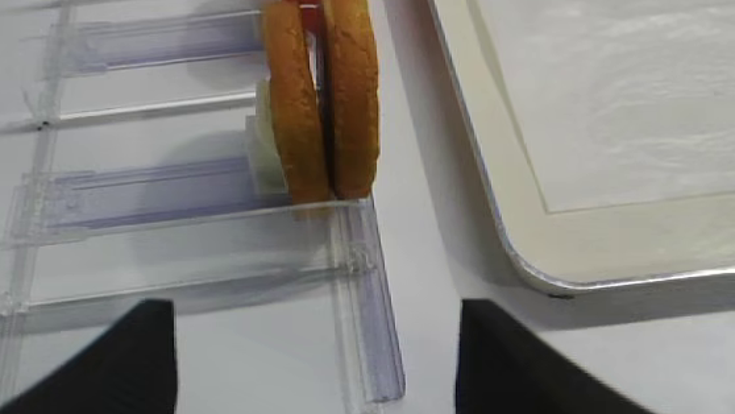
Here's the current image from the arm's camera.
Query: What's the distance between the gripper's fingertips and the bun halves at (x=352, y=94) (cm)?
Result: Roughly 14.4cm
